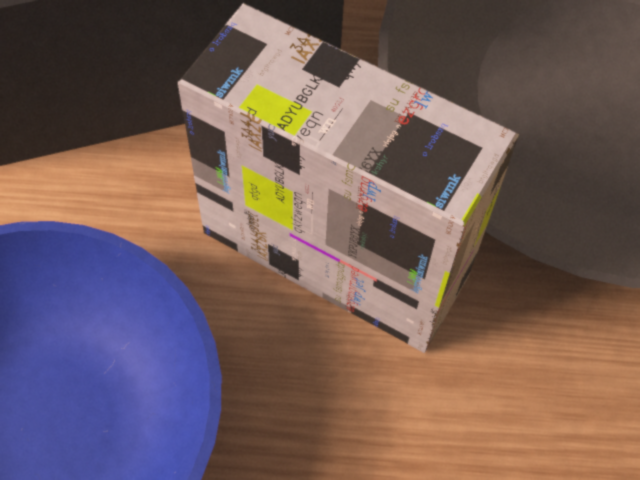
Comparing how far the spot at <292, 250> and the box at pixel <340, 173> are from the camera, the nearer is the box at pixel <340, 173>.
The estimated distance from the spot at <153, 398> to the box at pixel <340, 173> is 9 cm.
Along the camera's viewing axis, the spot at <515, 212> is 29 cm out.
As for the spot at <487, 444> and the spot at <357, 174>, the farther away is the spot at <487, 444>.
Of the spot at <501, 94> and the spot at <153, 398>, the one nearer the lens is the spot at <153, 398>.
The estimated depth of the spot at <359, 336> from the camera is 29 cm.
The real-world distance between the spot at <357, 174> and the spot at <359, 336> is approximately 8 cm.
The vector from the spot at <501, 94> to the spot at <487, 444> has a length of 12 cm.
